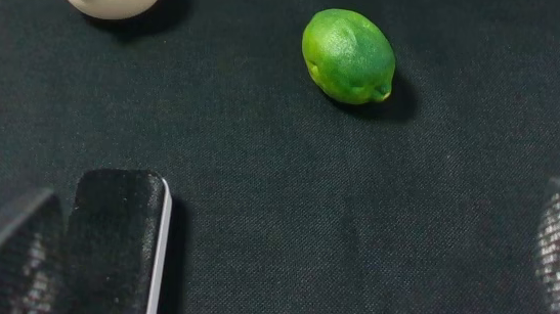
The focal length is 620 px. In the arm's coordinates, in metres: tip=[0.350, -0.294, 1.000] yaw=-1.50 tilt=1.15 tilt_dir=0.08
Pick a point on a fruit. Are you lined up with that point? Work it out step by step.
Fruit: at (349, 54)
Spot straight below the gripper: below the picture
Error right in the picture ~ 0.052 m
Error up in the picture ~ 0.253 m
Picture right, in the arm's axes = (cos(yaw), sin(yaw)) = (cos(-1.50), sin(-1.50)) = (0.071, -0.997)
Picture up, in the arm's axes = (-sin(yaw), cos(yaw)) = (0.997, 0.071)
Move = error right * picture right + error up * picture up = 0.052 * (0.071, -0.997) + 0.253 * (0.997, 0.071) = (0.256, -0.034) m
Goal = tip + move = (0.350, -0.294) + (0.256, -0.034) = (0.606, -0.328) m
Distance to move = sqrt(0.256**2 + (-0.034)**2) = 0.258 m
Lined up (within 0.02 m)? 0.258 >= 0.02, so no
